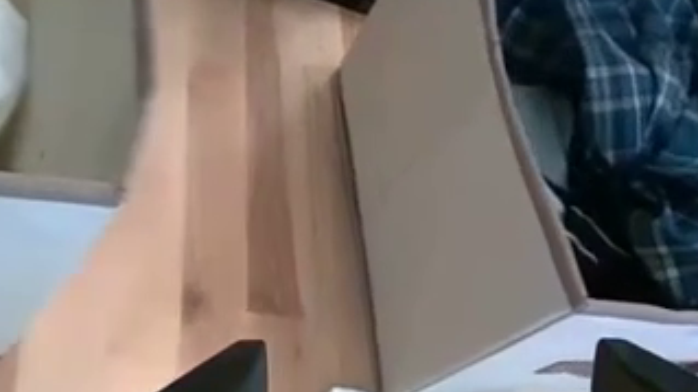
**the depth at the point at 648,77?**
The depth is 0.417 m.

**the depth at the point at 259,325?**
The depth is 0.452 m.

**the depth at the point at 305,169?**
The depth is 0.528 m.

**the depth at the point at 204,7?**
The depth is 0.550 m.

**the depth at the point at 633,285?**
The depth is 0.438 m.

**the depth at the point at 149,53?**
The depth is 0.261 m.

